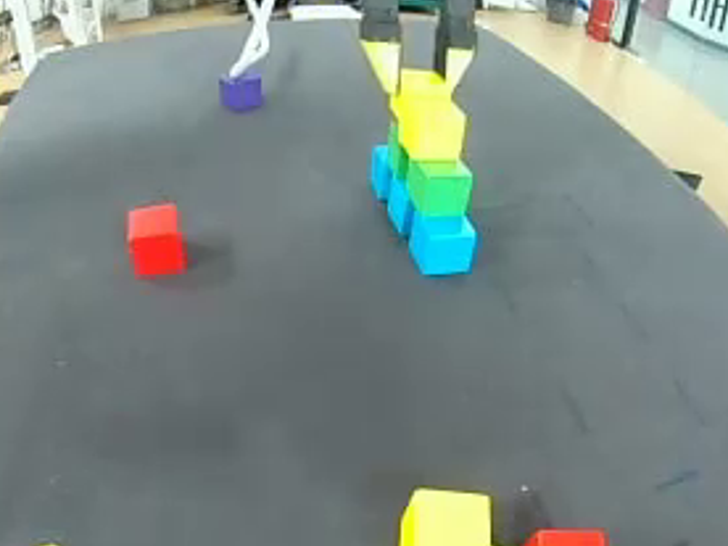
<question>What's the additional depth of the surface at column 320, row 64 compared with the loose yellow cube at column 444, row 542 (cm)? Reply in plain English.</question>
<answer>Behind the loose yellow cube at column 444, row 542, at a greater camera distance, sits the surface at column 320, row 64, by 44 cm.</answer>
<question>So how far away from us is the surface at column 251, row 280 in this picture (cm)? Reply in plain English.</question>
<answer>The surface at column 251, row 280 sits 32 cm from the camera.</answer>
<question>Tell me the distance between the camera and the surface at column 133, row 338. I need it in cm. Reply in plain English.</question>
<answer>The surface at column 133, row 338 has a depth from the camera of 28 cm.</answer>
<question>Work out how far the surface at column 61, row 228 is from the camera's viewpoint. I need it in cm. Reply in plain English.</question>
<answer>In this image, the depth of the surface at column 61, row 228 is roughly 35 cm.</answer>
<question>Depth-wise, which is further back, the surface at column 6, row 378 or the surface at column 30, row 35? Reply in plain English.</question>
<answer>Between the surface at column 6, row 378 and the surface at column 30, row 35, the one lying at greater depth is the surface at column 30, row 35.</answer>
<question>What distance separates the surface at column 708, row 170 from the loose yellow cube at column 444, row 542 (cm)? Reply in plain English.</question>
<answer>Between the surface at column 708, row 170 and the loose yellow cube at column 444, row 542, the distance is 295 cm.</answer>
